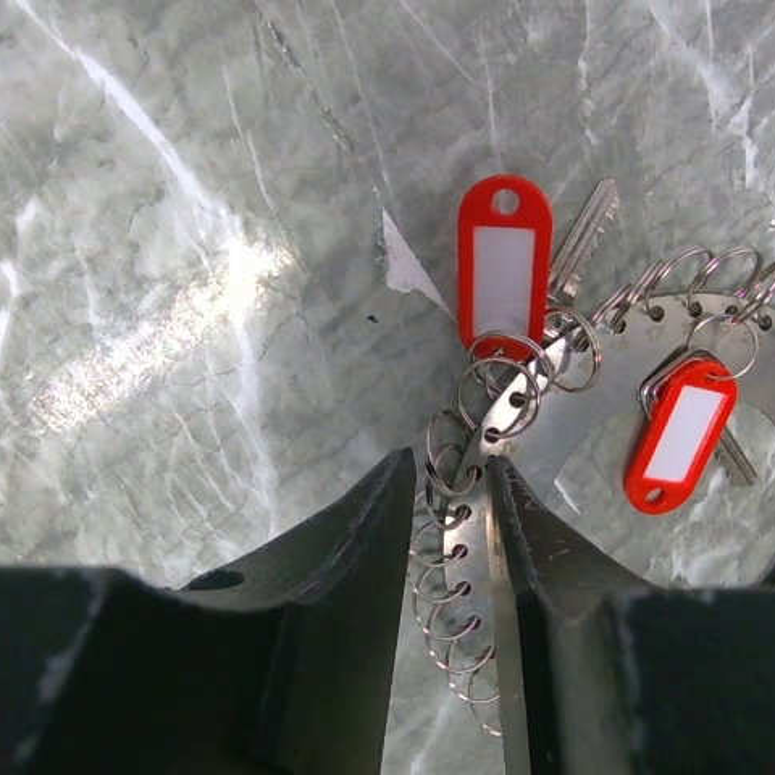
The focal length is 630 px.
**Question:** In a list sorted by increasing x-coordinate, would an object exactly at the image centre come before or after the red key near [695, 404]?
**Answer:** Before.

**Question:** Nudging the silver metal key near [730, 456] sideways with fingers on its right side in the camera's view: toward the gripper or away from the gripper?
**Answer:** Toward the gripper.

